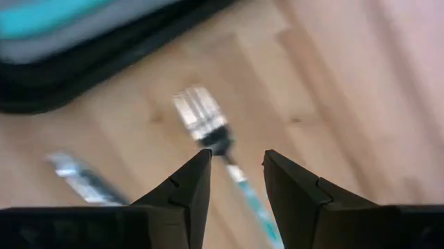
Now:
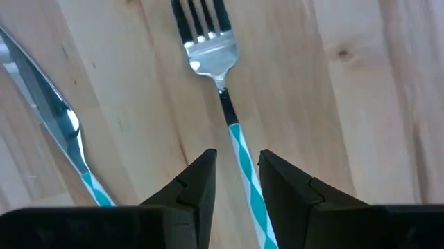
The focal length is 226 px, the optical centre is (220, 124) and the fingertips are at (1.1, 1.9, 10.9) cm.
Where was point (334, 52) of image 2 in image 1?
[289, 120]
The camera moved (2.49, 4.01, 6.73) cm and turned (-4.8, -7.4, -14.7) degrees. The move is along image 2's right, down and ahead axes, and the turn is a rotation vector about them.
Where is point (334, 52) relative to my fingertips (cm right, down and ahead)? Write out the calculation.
Same point in image 1: (289, 120)
Lens distortion: small
With the camera's turn undone = (289, 120) rotated by (4.8, 7.4, 14.7) degrees = (323, 123)
Parallax in y = 123 - 52 = 71 px
Pixels from centre = 123 - 124 = -1 px
Depth = (focal length * move down - pixels from centre * move ahead) / parallax = (226 * 4.01 - (-1) * 6.73) / 71 = (906.26 - (-6.73)) / 71 = 912.99 / 71 = 12.9 cm
Right of the camera = (x - centre x) * depth / focal length = (334 - 220) * 12.9 / 226 = 6.5 cm
Down from the camera = (y - centre y) * depth / focal length = (52 - 124) * 12.9 / 226 = -4.1 cm
Offset = (right, down, depth) - fingertips = (6.5, -4.1, 12.9) - (1.1, 1.9, 10.9) = (5.4, -6.0, 2.0) cm
Between the fingers? no
